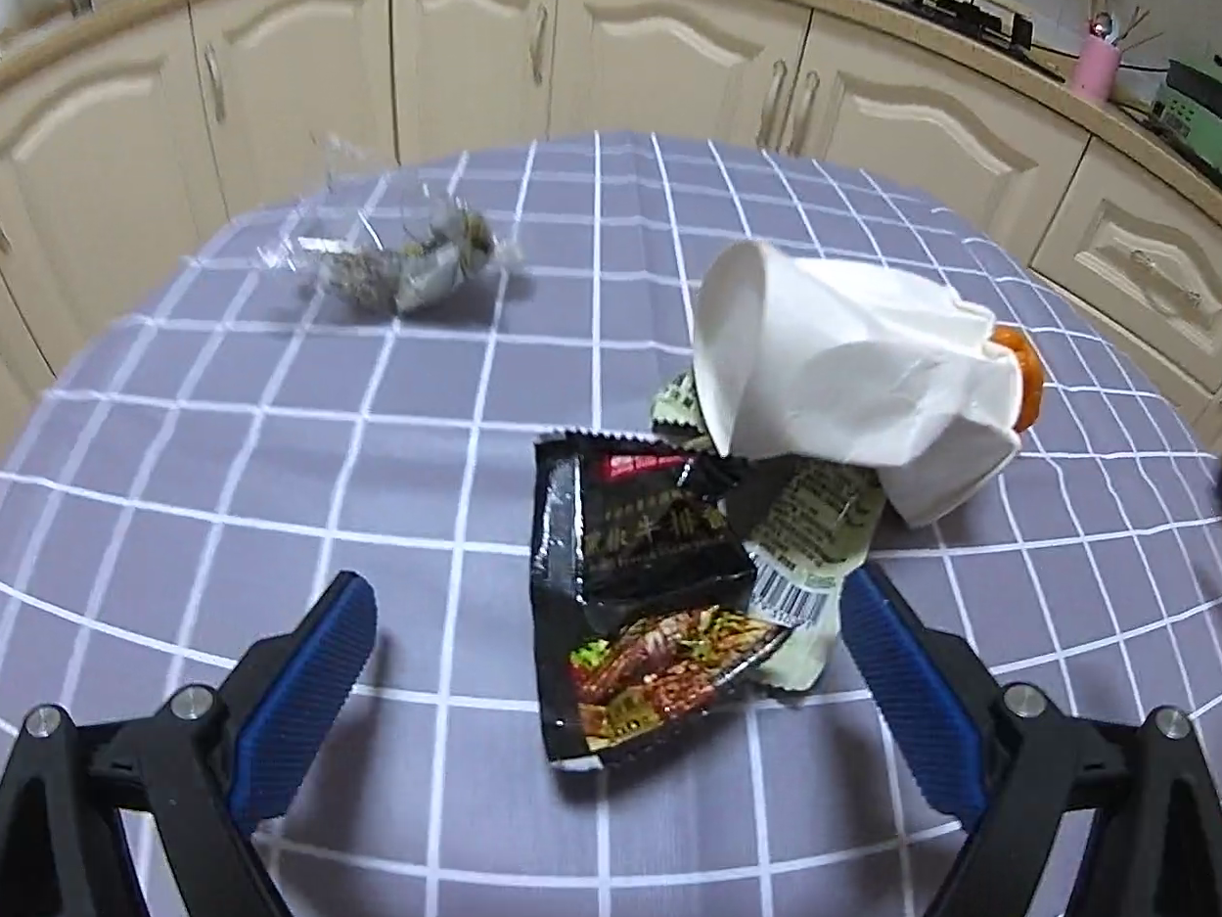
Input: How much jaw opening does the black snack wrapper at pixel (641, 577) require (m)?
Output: approx. 0.045m
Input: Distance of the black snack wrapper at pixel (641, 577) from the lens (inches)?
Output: approx. 4.7in
